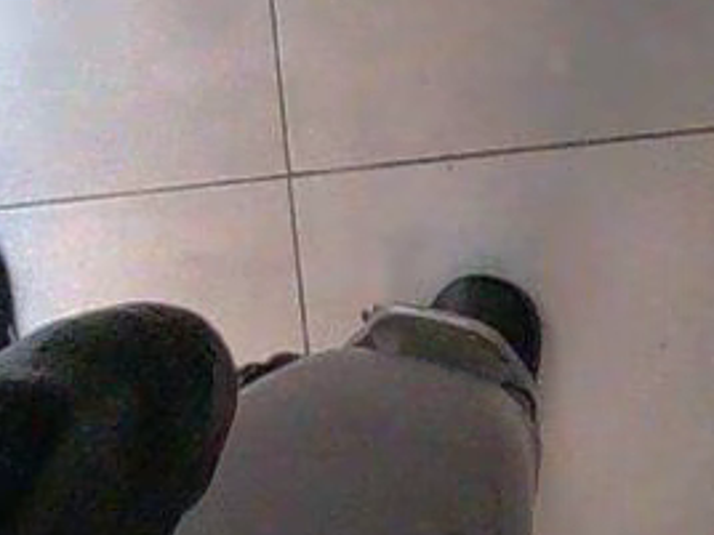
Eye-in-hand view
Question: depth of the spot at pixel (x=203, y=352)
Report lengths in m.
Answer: It's 0.106 m away.

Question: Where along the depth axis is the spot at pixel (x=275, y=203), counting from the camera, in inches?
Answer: That's 24.0 in.

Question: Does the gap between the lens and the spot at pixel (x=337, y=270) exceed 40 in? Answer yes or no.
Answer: no

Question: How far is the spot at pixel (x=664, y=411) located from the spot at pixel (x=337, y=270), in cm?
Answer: 20.1 cm or so.

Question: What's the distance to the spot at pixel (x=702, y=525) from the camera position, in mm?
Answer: The spot at pixel (x=702, y=525) sits about 591 mm away.

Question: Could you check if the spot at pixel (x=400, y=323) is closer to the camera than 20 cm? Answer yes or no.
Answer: no

